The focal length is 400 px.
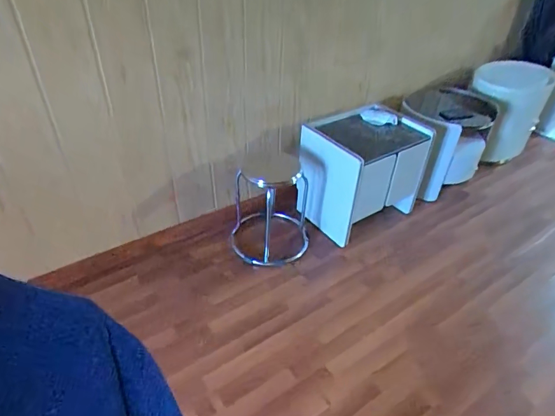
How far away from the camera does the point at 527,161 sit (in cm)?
241.1

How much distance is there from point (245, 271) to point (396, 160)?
0.819m

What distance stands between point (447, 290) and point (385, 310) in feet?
0.905

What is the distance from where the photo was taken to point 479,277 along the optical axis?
1.680 m

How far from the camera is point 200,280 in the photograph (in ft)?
5.789

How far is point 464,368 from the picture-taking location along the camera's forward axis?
141.3cm

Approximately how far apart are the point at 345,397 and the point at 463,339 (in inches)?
20.58

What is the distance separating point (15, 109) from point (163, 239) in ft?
2.482

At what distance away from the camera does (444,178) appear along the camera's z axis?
2058 millimetres

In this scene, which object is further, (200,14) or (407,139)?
(407,139)

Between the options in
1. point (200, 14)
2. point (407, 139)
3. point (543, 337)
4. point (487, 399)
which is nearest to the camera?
point (200, 14)

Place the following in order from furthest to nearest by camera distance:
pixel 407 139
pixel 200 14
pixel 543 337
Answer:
pixel 407 139
pixel 543 337
pixel 200 14

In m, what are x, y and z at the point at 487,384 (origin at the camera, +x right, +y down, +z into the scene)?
(0.725, 0.611, 1.383)

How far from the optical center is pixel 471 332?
4.986 ft

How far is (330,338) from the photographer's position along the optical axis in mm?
1497

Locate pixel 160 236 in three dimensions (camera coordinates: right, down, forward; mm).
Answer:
(-528, 131, 1782)

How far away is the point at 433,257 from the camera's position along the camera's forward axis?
5.638ft

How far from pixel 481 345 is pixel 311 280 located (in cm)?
69.4

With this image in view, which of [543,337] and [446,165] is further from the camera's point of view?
[446,165]

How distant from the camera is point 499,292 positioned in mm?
1670

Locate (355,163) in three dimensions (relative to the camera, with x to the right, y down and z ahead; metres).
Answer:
(0.316, -0.182, 1.617)

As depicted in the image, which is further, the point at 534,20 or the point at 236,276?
the point at 534,20

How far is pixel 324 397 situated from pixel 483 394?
0.541 metres
